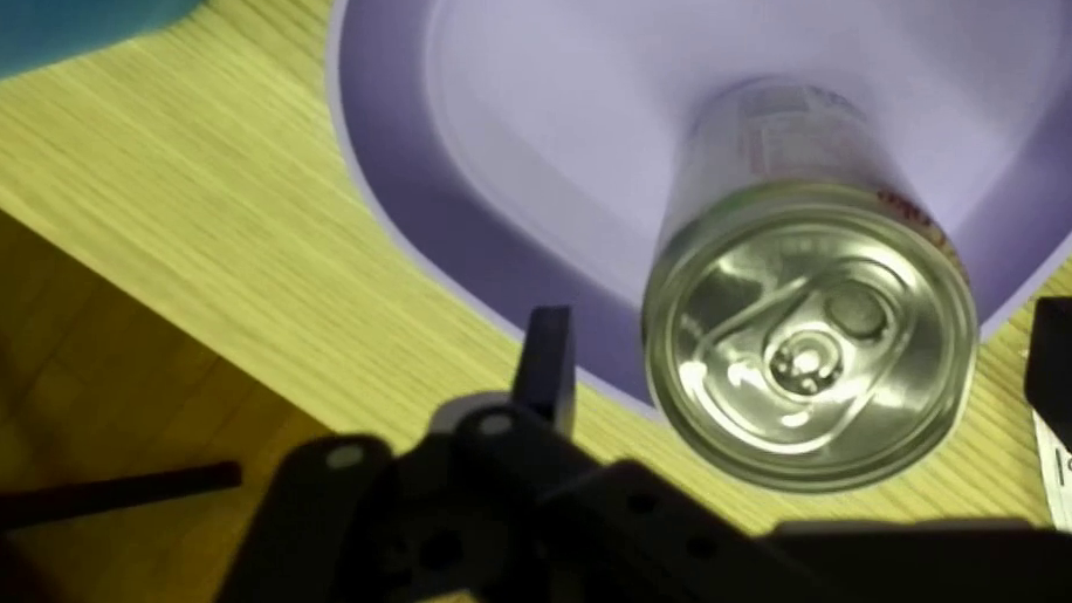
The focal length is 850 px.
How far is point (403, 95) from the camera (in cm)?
23.5
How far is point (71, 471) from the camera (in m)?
1.230
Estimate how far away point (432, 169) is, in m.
0.242
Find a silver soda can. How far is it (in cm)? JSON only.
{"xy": [808, 321], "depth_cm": 13.4}
